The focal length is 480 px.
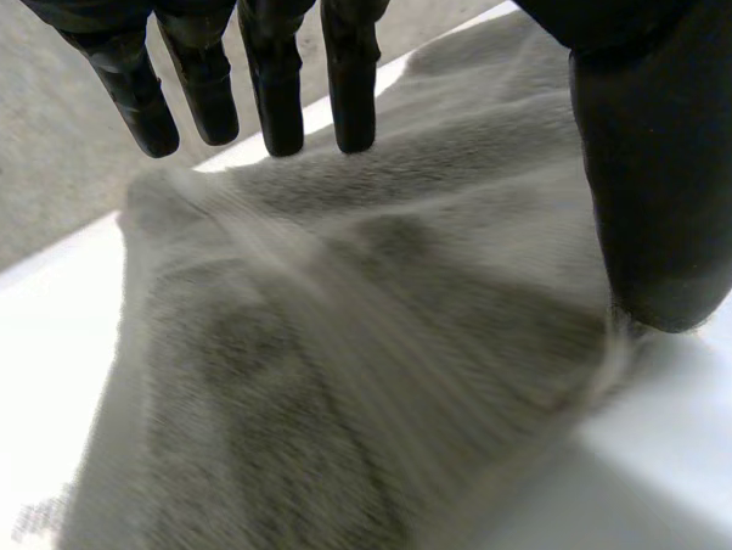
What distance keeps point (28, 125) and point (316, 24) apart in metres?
0.39

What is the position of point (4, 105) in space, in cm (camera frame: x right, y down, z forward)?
(-40.4, -19.0, 52.8)

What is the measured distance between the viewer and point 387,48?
2.420 ft

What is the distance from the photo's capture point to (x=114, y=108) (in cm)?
58.1

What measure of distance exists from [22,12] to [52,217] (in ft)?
0.73

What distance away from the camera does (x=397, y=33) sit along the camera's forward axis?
0.74 meters

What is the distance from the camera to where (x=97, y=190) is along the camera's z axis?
1.947 feet

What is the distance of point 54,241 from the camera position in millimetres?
581

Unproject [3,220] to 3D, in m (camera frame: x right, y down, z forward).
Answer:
(-0.426, -0.064, 0.553)

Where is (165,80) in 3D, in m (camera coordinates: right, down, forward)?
(-0.253, -0.245, 0.600)

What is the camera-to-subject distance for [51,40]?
1.755 feet

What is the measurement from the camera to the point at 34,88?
0.54m

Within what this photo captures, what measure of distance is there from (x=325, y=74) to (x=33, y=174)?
40.1 centimetres

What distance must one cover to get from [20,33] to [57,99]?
71 millimetres

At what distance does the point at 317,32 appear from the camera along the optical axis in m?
0.68

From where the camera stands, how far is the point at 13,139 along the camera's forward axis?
1.770 ft
